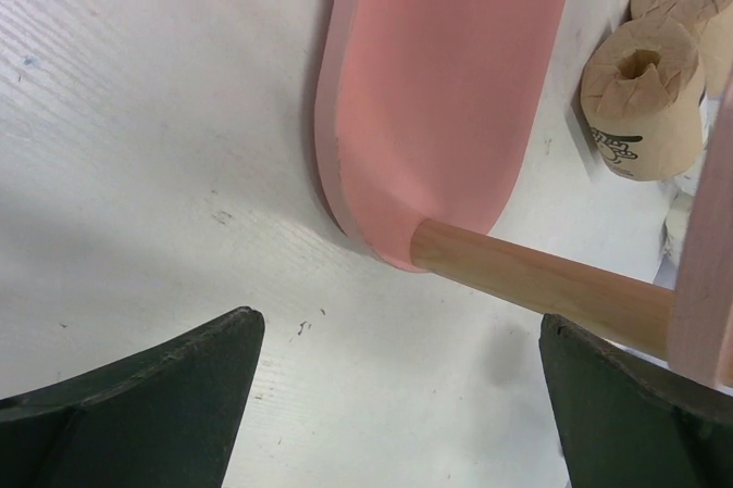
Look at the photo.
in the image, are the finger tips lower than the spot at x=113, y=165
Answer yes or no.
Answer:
Yes.
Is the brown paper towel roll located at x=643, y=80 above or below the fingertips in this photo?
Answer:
Above.
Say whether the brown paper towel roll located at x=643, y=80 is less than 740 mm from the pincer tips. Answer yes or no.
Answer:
Yes.
